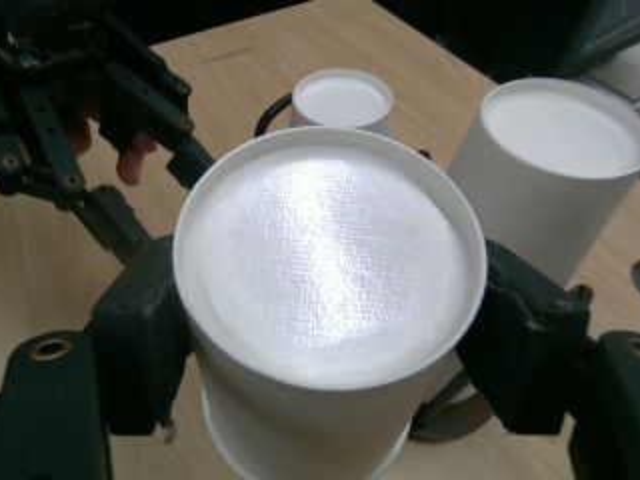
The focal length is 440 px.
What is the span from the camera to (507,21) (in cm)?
151.3

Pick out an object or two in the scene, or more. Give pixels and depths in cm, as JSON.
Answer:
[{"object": "white paper cup", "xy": [325, 301], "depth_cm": 7.6}]

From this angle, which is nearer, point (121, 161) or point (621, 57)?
point (121, 161)

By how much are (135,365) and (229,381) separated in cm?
1.6

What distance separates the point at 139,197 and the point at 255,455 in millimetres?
347

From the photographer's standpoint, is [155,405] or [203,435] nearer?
[155,405]

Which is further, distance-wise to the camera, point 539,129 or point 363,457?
point 539,129

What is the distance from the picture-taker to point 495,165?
0.546 feet

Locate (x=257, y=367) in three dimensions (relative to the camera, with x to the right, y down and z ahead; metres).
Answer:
(-0.010, 0.019, 0.065)

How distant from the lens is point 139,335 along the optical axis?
0.064m

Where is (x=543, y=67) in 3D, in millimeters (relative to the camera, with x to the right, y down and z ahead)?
(773, -604, 1579)

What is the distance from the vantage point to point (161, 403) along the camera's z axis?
0.070 m

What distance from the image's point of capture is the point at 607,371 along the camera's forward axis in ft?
0.210

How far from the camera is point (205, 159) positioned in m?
0.213

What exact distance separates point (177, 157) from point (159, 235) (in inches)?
6.68

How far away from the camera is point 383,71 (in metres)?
0.527

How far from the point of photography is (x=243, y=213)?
85mm

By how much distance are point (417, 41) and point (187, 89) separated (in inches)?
17.19
